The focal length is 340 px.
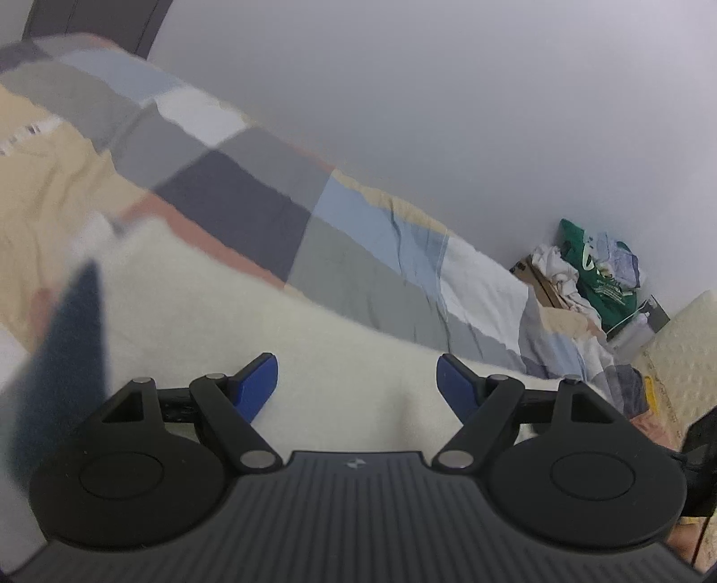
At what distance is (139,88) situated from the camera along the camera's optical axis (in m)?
0.43

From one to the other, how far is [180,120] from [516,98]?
97.0 cm

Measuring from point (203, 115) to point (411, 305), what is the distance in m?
0.47

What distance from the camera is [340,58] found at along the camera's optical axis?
85.9 centimetres

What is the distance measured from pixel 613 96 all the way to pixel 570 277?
0.70m

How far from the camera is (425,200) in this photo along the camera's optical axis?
1132 millimetres

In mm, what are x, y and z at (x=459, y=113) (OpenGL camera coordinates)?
(325, 545, -936)

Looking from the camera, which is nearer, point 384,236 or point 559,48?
point 384,236

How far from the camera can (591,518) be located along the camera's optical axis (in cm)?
3.6

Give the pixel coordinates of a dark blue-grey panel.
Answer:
(63, 377)

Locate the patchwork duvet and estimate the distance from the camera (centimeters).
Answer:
(251, 197), 41.7 centimeters

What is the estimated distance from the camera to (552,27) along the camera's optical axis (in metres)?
0.69

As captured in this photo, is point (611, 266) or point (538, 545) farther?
point (611, 266)

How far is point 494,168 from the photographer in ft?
3.39

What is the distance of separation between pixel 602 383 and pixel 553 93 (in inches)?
35.29

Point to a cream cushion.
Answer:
(686, 350)

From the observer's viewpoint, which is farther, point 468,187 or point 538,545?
point 468,187

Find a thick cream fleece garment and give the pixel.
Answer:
(215, 314)

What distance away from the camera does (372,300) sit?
0.42 m

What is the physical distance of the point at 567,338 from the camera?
2.271ft

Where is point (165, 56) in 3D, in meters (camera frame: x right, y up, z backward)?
(-0.673, 0.800, -0.831)
